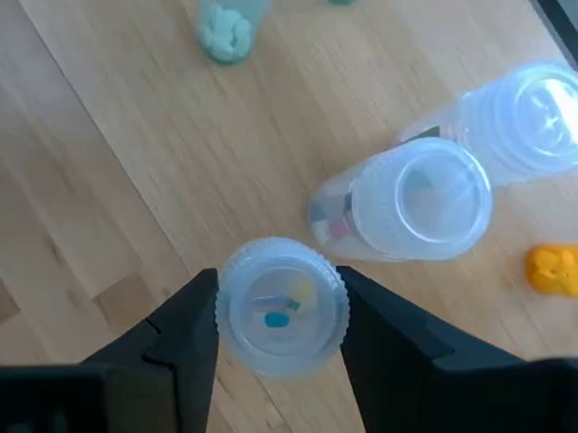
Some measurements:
If the gripper picked up the white cap near (281,300), would it bring it closer to the camera or farther from the camera to place it at the orange bottle?
Farther
Is the orange bottle right or left of the gripper's fingertips from this viewpoint?
Right
To get to the orange bottle, must the white cap near (281,300) move right or left in the picture?
Right
